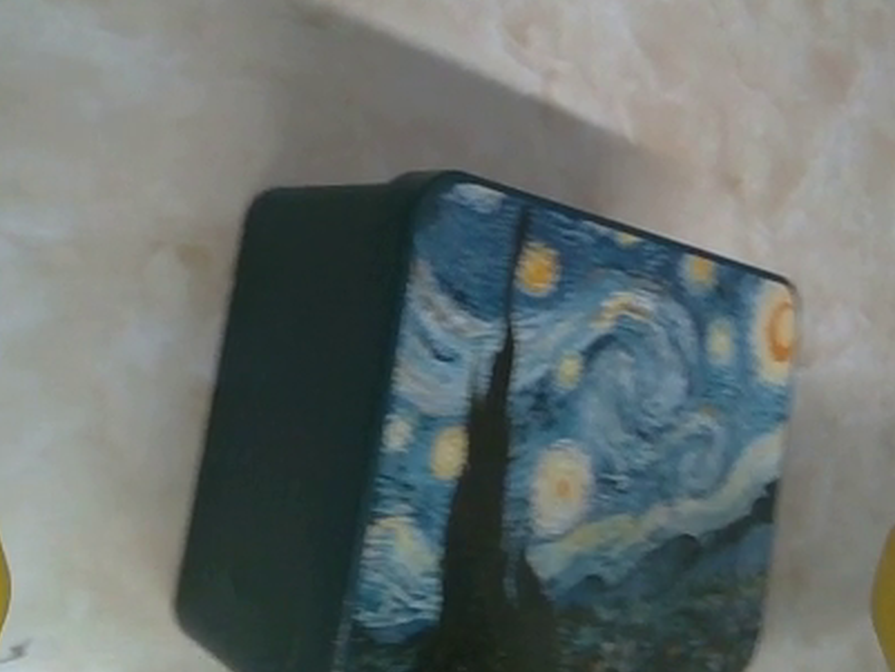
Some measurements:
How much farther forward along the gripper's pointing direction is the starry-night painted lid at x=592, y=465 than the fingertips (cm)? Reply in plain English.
About 10.7 cm, forward only.
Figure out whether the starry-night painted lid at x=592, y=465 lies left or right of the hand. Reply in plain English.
It's right for the starry-night painted lid at x=592, y=465.
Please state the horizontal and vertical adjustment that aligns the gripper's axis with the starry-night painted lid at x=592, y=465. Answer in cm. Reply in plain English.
Shift 3.9 cm right and 7.9 cm down.
